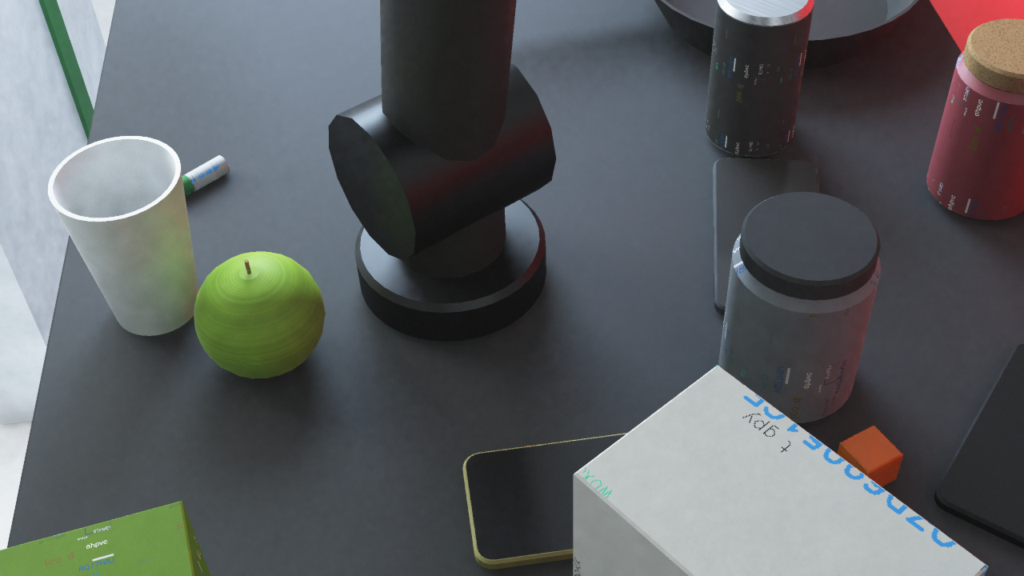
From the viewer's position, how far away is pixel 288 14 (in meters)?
1.091

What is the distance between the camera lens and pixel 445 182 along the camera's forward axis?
0.734 metres

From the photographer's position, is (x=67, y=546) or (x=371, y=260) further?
(x=371, y=260)

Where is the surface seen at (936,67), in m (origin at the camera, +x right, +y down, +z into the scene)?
(0.338, -0.175, 1.007)

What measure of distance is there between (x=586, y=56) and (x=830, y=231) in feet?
1.260

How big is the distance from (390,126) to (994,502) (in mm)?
402

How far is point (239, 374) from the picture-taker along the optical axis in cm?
77.6

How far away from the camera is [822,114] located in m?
0.970

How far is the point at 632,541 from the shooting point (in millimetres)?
362

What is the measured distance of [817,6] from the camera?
41.95 inches

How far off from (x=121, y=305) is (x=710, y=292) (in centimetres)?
38.4

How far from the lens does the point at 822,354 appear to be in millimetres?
712

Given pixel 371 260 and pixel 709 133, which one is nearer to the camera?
pixel 371 260

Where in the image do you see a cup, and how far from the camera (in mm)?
[134, 243], 762 mm

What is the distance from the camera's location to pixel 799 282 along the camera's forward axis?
2.224ft

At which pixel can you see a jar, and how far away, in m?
(800, 302), 0.688 m

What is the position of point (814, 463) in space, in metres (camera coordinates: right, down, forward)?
(0.088, 0.051, 0.369)

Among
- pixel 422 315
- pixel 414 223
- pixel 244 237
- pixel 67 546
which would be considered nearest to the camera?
pixel 67 546

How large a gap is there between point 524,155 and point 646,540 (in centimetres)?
43.5
